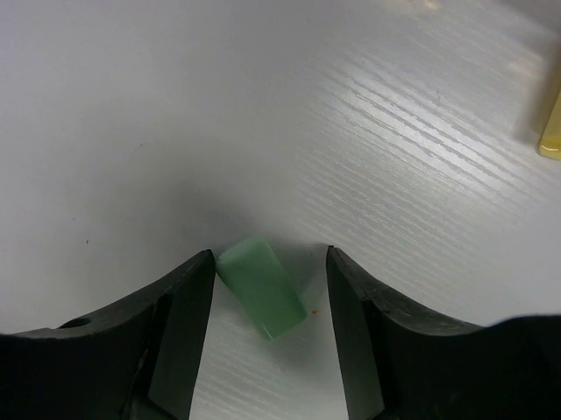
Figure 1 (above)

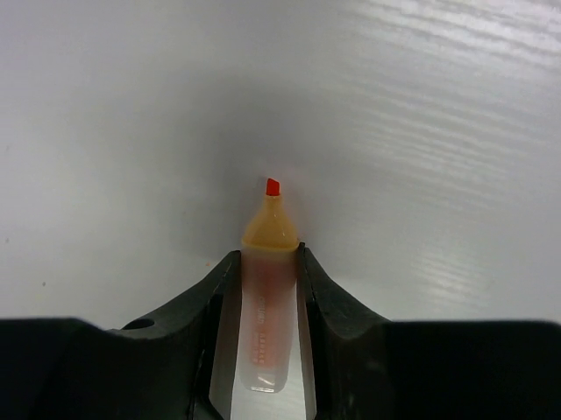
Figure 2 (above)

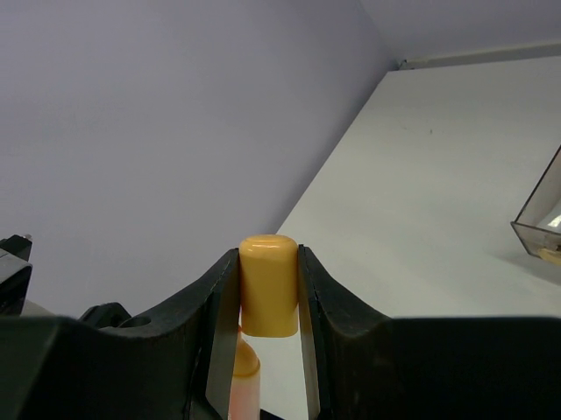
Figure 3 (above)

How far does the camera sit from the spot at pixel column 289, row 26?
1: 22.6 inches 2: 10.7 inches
1
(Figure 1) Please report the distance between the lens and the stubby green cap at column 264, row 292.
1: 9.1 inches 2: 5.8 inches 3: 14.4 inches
2
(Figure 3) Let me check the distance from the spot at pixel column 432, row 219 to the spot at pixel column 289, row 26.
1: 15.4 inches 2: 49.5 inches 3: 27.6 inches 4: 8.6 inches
1
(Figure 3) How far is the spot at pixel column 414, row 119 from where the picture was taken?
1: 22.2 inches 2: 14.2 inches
1
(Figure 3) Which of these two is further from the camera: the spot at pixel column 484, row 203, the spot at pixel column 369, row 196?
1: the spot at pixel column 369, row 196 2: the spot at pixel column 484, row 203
1
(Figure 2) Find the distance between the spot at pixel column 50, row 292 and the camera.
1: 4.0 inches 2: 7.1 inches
2
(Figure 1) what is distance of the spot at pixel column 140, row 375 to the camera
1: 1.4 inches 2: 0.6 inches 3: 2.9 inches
3
